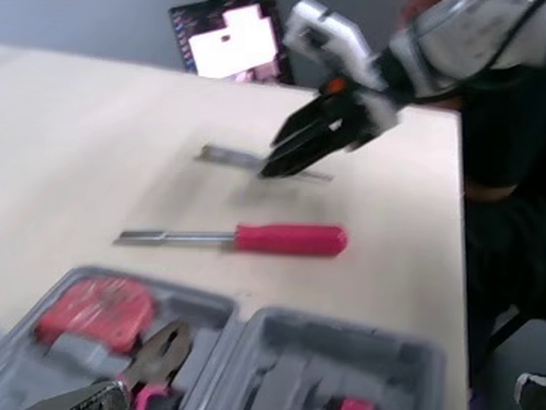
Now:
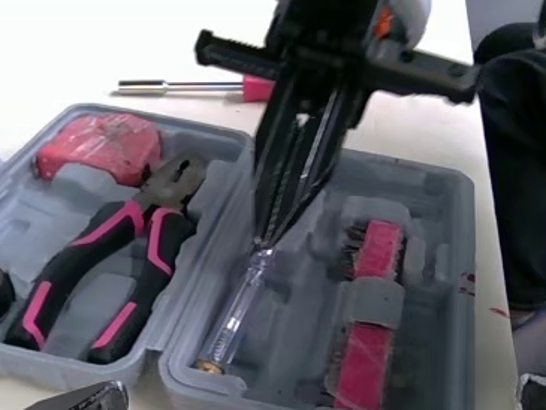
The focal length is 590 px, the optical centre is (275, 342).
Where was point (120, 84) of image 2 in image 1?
[122, 235]
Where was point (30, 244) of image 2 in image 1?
out of view
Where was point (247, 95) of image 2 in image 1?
[239, 245]
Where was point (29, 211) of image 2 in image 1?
[25, 382]
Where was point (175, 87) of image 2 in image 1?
[173, 238]
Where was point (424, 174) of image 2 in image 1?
[399, 344]
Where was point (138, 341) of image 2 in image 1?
out of view
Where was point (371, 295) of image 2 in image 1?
out of view
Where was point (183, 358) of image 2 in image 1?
out of view
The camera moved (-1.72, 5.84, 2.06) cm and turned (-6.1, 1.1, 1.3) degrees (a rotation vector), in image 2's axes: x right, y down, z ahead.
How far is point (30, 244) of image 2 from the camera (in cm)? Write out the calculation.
Match in image 1: out of view, so can't triangulate
Estimated depth: about 28.2 cm
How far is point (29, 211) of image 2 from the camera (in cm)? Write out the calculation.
Match in image 1: (25, 382)
Lens distortion: small
Corrected for the turn = (25, 382) rotated by (6.1, -1.1, -1.3) degrees = (12, 325)
Parallax in y = 325 - 211 = 114 px
Pixels from centre = 325 - 342 = -17 px
Depth = (focal length * move down - pixels from centre * move ahead) / parallax = (590 * 5.84 - (-17) * 2.06) / 114 = (3445.6 - (-35.02)) / 114 = 3480.62 / 114 = 30.5 cm
